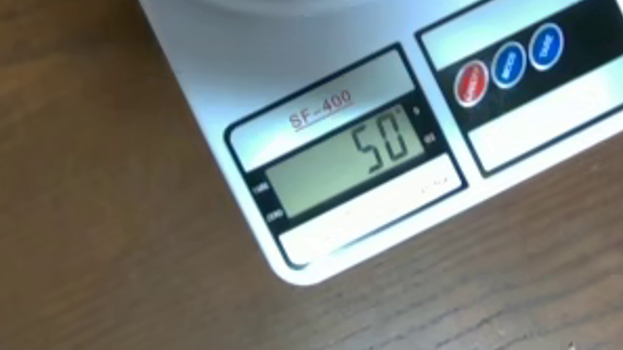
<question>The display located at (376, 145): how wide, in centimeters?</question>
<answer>1.9 cm.</answer>
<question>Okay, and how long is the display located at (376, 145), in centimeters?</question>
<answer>5.1 cm.</answer>
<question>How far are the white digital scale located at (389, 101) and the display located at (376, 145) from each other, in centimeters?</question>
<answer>1.6 cm.</answer>
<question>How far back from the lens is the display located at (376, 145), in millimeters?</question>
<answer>232 mm.</answer>
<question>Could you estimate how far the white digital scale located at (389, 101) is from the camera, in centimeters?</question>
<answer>23.2 cm.</answer>
